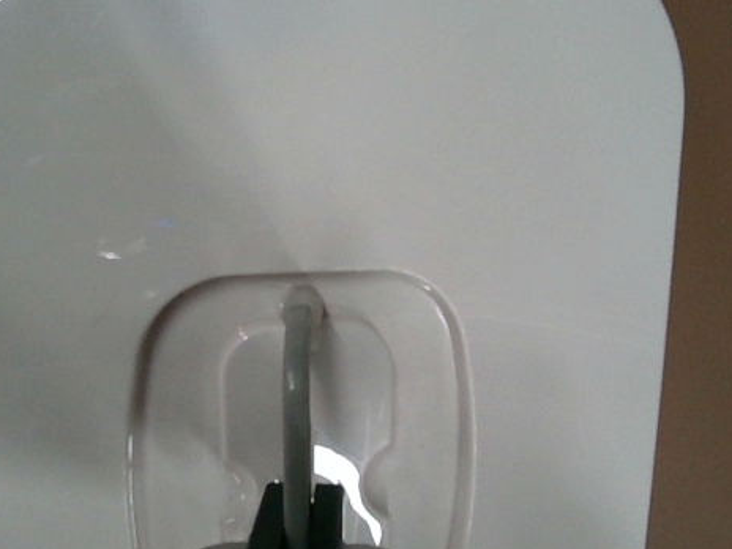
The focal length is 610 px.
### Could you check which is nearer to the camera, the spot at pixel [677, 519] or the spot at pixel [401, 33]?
The spot at pixel [401, 33]

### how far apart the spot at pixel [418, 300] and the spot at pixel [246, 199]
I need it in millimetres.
~54mm

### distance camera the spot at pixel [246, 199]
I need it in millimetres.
~152mm

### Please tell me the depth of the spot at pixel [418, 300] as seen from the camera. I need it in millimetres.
~168mm

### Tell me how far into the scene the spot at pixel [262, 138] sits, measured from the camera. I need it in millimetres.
~151mm

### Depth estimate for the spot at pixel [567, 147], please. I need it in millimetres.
~173mm

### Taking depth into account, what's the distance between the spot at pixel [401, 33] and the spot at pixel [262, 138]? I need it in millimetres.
~43mm

